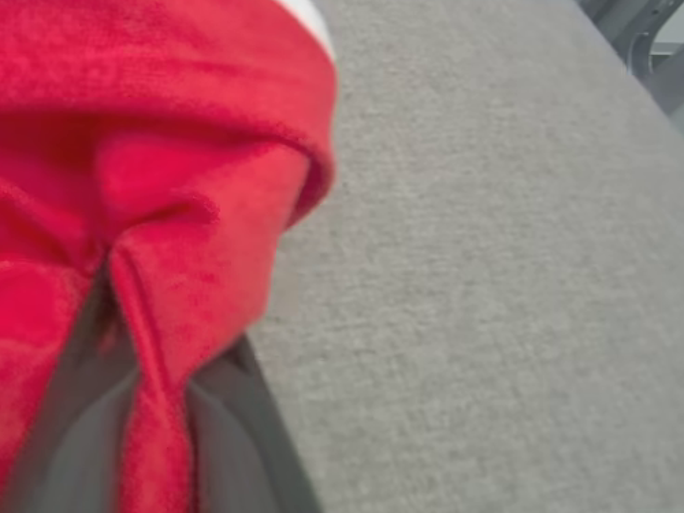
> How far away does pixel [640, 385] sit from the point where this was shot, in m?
Roughly 0.182 metres from the viewpoint.
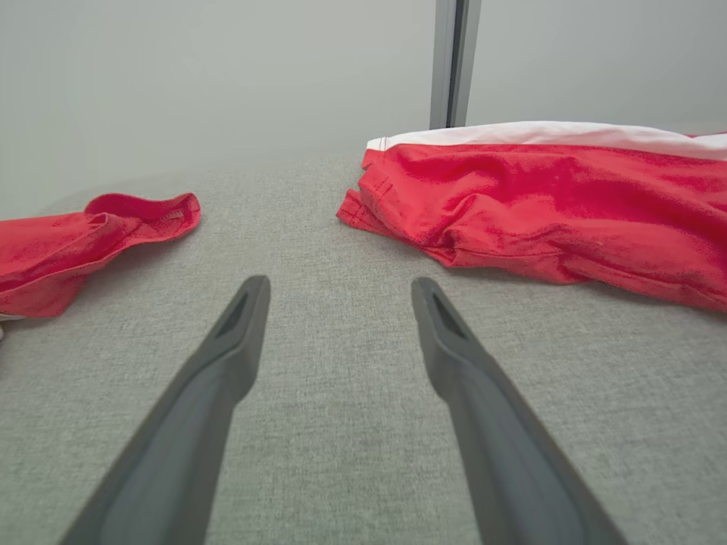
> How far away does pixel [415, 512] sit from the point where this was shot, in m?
Roughly 0.130 metres from the viewpoint.
